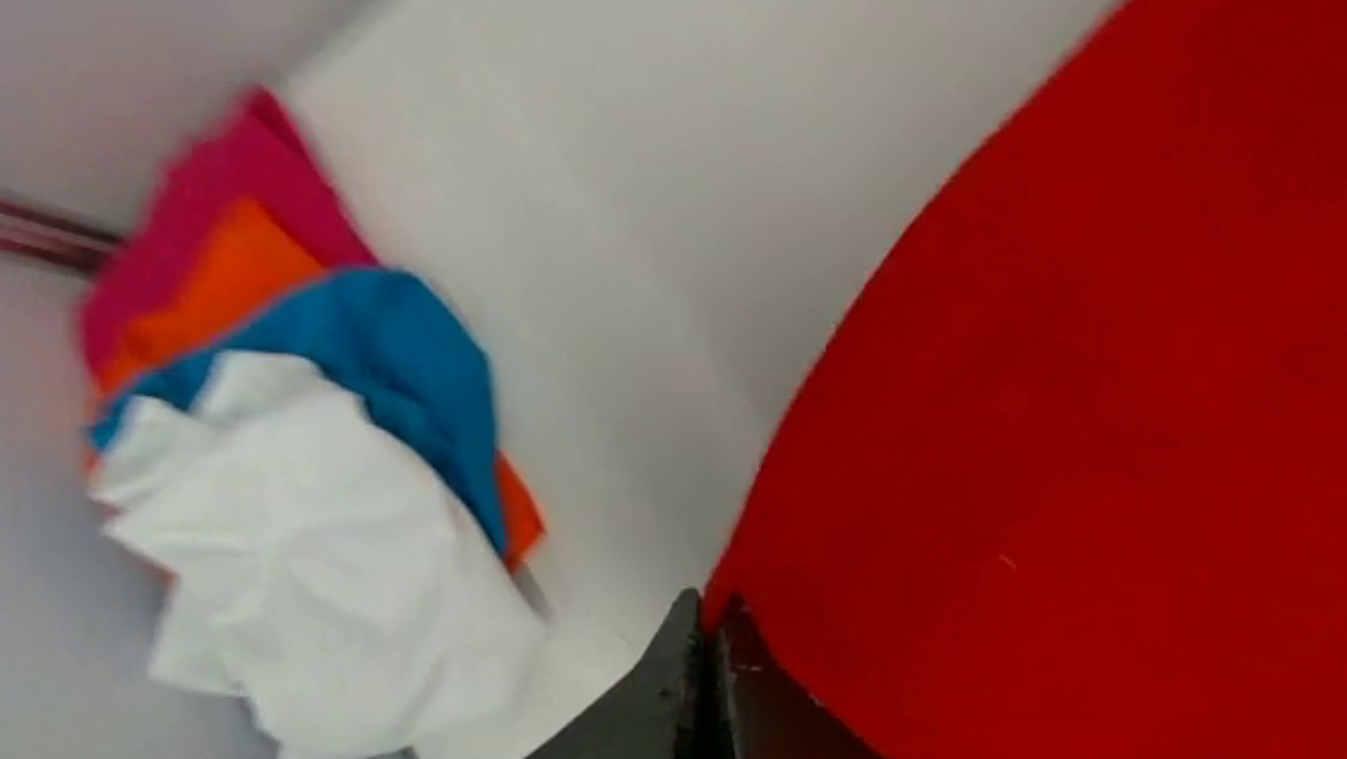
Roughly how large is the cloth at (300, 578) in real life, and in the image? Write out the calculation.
Physical size ≈ 21.2 cm
Endpoints: (189, 404), (407, 746)
Size in the image = √((407 - 189)² + (746 - 404)²) = 406 px
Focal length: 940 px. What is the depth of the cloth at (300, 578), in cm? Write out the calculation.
Depth = focal length × physical size / size in the image = 940 × 21.2 / 406 = 49.1 cm
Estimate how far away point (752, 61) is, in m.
0.485
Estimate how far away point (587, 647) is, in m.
0.514
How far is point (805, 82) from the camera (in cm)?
47.7
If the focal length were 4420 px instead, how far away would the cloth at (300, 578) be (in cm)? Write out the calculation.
Depth = focal length × physical size / size in the image = 4420 × 21.2 / 406 = 230.8 cm
